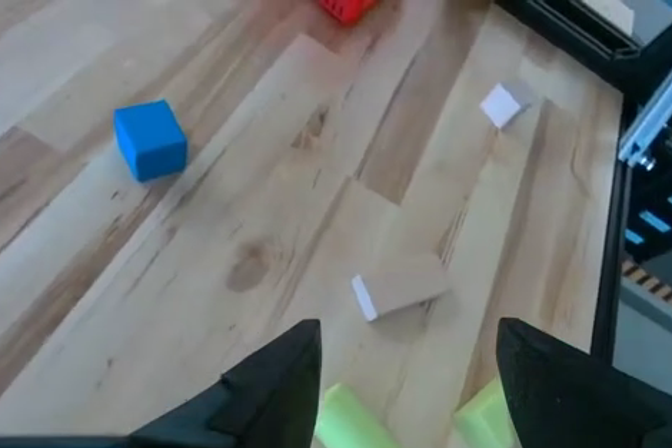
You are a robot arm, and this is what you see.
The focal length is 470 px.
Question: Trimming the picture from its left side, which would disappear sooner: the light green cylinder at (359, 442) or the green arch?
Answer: the light green cylinder

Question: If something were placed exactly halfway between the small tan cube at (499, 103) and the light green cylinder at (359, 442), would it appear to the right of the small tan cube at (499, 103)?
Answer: no

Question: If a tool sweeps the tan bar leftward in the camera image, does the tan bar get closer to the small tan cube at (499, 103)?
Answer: no

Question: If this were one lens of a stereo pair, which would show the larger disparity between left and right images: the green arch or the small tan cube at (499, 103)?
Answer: the green arch

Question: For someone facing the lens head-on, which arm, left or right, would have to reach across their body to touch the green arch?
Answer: right

